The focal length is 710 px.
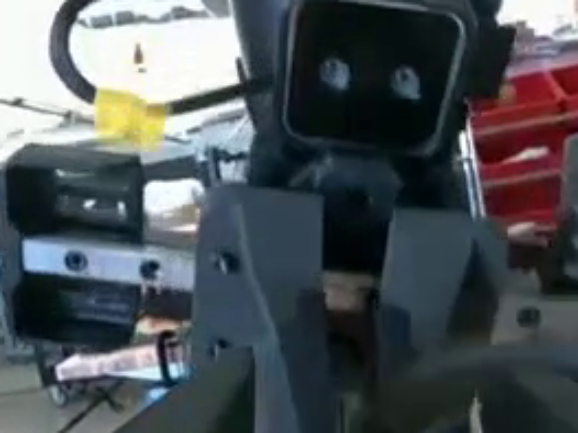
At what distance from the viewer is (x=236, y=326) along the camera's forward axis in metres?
0.167

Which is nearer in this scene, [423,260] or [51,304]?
[423,260]

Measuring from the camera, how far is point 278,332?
5.83 inches

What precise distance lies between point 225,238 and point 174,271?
28mm

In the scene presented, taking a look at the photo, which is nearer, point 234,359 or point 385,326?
point 234,359

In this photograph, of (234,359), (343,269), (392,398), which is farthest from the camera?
(343,269)

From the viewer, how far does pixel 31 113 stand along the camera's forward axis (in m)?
4.935

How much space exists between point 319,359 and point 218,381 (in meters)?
0.054

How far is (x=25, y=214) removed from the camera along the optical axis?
18.8 centimetres

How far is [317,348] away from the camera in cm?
14.5

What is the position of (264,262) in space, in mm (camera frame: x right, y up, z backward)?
(-5, -10, -159)

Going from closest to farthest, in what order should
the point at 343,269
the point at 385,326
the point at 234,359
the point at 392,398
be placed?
the point at 234,359, the point at 392,398, the point at 385,326, the point at 343,269

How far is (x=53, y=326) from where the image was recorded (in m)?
0.199

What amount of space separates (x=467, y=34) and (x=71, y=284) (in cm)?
12.4

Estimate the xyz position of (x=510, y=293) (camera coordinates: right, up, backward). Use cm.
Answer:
(5.8, -2.0, -18.2)

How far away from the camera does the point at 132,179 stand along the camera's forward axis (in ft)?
0.628

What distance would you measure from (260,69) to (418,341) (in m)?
0.126

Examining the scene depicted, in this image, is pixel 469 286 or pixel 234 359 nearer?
pixel 234 359

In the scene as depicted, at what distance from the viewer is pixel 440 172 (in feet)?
0.635

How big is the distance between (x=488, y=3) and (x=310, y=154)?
0.060m

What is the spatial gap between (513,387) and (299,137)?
0.350ft

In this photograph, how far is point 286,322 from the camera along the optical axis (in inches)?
5.91

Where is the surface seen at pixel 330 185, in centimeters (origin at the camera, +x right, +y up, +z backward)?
(1.1, 0.8, -18.7)
